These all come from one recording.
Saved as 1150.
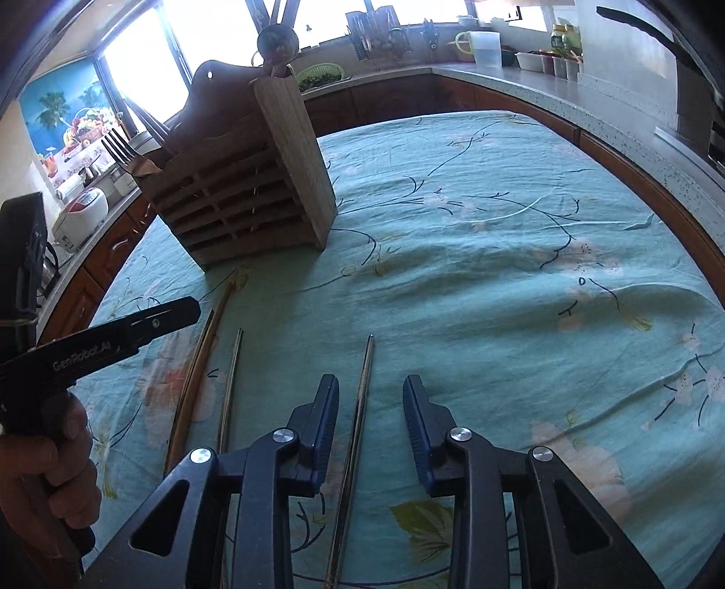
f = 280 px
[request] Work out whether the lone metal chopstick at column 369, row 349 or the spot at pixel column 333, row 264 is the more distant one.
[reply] the spot at pixel column 333, row 264
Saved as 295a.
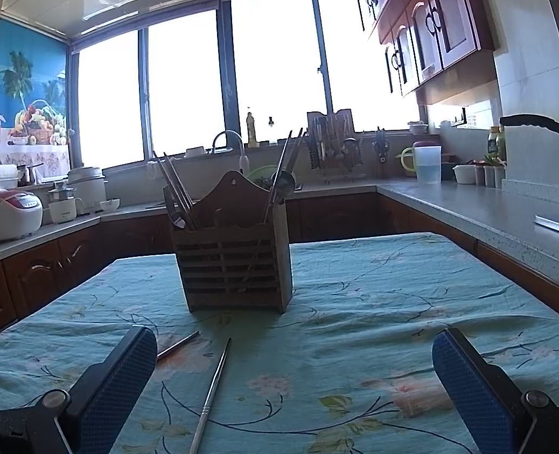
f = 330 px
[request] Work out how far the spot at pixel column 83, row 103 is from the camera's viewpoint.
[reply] 207.9 centimetres
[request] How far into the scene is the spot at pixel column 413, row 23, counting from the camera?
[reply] 117.6 centimetres
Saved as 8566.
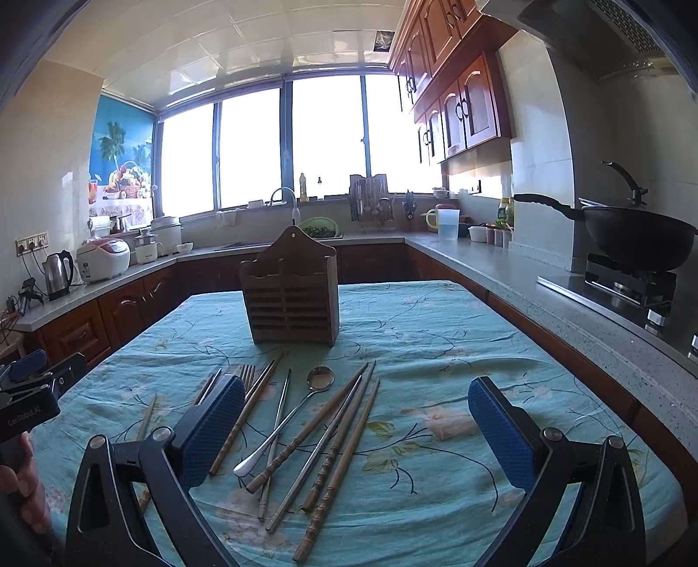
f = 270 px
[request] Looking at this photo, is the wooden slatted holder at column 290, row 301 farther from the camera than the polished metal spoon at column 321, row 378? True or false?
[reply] true
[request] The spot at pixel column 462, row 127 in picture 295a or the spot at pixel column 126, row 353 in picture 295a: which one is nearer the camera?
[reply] the spot at pixel column 126, row 353 in picture 295a
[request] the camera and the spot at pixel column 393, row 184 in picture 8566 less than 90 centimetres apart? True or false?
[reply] false
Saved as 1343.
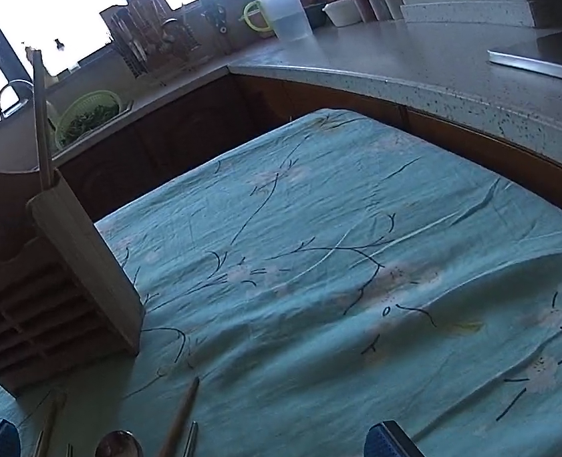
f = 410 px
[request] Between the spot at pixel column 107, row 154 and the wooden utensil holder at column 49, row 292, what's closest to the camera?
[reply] the wooden utensil holder at column 49, row 292
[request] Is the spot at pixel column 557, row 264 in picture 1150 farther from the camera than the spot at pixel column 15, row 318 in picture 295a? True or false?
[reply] false
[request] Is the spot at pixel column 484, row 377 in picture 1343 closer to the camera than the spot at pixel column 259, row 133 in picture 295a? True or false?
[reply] true
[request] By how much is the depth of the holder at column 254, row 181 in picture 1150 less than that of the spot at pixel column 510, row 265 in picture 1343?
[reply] 5.0 centimetres
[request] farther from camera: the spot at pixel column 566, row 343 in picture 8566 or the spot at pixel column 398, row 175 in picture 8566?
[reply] the spot at pixel column 398, row 175 in picture 8566
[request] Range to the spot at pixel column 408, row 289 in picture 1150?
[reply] 15.4 centimetres
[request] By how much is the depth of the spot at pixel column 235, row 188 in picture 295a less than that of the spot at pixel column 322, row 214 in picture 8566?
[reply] 136.4 centimetres
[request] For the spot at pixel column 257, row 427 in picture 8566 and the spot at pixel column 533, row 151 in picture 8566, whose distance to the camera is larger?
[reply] the spot at pixel column 533, row 151 in picture 8566
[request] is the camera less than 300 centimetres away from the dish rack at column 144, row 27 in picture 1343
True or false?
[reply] true
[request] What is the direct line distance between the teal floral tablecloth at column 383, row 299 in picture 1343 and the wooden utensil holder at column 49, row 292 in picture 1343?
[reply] 20.9 centimetres
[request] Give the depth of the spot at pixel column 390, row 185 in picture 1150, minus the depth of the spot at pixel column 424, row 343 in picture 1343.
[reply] 4.1 centimetres
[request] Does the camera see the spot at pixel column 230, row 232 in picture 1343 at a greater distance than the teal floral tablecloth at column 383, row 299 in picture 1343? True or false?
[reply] true
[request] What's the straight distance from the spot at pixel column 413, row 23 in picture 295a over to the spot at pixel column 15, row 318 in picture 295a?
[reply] 199.6 centimetres
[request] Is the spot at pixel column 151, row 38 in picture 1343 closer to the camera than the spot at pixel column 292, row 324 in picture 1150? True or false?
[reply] false
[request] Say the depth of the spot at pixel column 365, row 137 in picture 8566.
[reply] 176.8 centimetres
